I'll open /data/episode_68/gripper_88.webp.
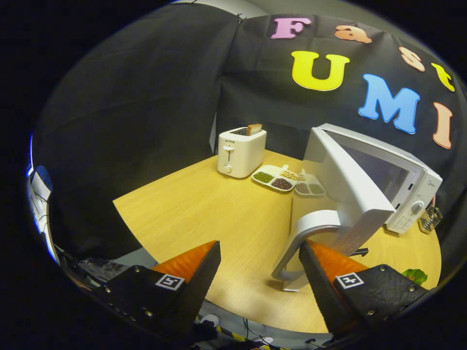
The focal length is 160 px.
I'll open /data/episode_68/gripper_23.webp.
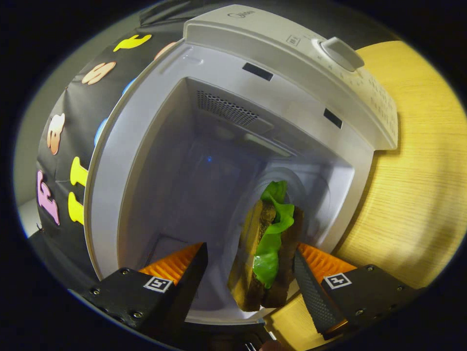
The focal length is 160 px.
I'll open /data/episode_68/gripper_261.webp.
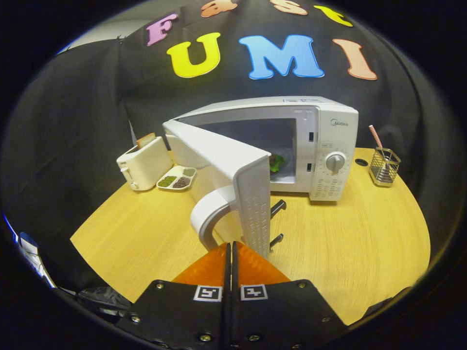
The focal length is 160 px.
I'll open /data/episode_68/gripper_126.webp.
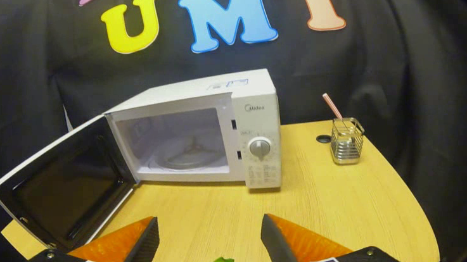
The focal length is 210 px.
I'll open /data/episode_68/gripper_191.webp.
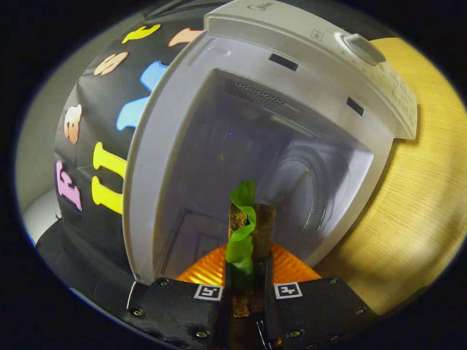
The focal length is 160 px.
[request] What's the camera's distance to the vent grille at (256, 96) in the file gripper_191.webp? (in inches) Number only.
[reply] 5.1
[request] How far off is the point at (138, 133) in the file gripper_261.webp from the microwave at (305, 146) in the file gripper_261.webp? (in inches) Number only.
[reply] 42.1
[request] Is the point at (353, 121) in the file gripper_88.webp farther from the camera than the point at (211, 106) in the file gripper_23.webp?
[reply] yes
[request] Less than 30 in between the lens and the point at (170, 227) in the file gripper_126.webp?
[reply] yes
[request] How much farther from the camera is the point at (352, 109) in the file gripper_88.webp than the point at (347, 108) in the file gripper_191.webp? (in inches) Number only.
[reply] 18.0
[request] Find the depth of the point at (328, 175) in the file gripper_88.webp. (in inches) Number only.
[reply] 6.3
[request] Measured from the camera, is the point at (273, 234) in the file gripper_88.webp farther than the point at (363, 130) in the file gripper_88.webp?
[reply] no
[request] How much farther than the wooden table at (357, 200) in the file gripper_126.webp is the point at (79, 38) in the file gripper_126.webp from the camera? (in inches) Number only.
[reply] 16.7
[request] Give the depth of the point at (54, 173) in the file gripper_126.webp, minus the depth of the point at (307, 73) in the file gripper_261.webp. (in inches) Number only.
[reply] -8.5
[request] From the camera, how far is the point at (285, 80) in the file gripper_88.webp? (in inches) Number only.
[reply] 27.9
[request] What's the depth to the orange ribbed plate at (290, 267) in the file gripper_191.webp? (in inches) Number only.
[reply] 3.4
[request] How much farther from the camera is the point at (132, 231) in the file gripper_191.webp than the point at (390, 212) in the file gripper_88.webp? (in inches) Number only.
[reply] 2.0
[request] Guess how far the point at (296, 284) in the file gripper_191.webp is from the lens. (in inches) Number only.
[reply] 2.4
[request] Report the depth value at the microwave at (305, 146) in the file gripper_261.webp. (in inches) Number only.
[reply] 11.8
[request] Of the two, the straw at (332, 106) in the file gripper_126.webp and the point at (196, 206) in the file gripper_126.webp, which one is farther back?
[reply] straw at (332, 106) in the file gripper_126.webp
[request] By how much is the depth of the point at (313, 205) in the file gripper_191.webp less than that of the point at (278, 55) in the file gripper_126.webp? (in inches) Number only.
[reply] 21.7
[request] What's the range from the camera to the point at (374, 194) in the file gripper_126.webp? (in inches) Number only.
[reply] 13.7
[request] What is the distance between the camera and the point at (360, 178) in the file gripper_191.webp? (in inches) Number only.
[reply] 4.8
